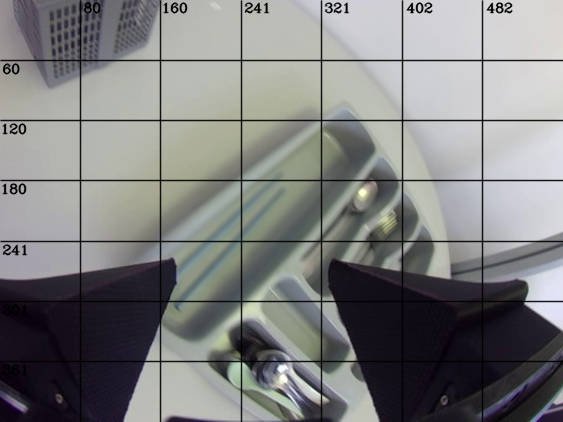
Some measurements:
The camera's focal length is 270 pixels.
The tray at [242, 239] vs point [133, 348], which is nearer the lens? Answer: Point [133, 348] sits closer.
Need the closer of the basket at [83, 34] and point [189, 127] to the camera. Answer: That would be the basket at [83, 34].
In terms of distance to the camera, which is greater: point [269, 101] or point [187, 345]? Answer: My answer is point [269, 101].
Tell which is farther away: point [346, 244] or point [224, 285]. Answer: Point [346, 244] is further away.
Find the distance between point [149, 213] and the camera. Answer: Around 8.8 inches.
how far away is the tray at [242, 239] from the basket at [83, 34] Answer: It's about 10.5 inches.
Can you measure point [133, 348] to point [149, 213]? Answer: approx 7.0 inches
